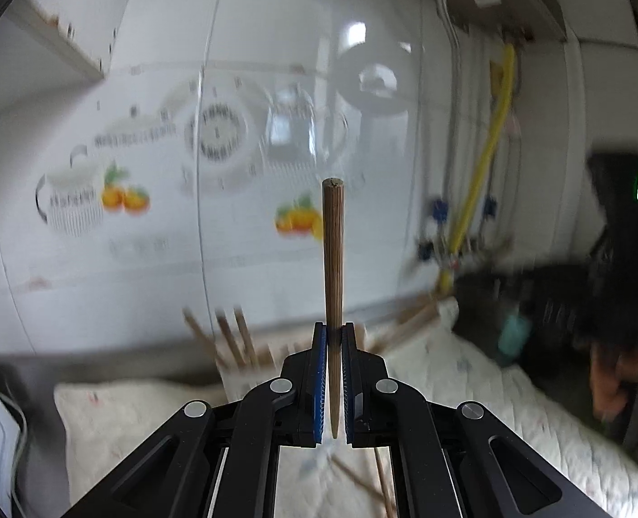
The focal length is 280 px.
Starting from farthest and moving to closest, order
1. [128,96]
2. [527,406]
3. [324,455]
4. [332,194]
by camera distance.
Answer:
[527,406], [324,455], [128,96], [332,194]

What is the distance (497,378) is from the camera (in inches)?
16.32

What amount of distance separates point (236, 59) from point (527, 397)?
69.2cm

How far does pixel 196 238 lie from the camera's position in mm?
319

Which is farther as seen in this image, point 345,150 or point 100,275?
point 345,150

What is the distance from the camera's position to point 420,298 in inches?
20.63

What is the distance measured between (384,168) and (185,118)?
11.36 inches

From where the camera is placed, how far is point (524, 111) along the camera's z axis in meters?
0.45

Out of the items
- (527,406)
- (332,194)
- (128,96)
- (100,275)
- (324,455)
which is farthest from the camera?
(527,406)

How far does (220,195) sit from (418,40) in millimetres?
405

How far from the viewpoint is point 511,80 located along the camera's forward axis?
32.4 centimetres

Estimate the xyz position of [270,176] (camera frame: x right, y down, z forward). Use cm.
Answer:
(-6.1, -10.2, 33.4)

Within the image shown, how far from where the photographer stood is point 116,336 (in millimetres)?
305

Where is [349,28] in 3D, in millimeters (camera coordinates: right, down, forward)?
(37, -328, 293)

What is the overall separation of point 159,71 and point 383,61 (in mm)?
310

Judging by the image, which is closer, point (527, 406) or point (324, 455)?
point (324, 455)

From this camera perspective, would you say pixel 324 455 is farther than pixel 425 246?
No

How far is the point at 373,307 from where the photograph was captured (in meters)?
0.48

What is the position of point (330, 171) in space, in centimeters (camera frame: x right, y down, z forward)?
(1.5, -11.9, 36.5)

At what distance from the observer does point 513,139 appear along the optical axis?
1.637 feet

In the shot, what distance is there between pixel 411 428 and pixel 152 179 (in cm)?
33.2

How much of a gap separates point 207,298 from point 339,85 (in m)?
0.34

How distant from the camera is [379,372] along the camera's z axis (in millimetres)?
86
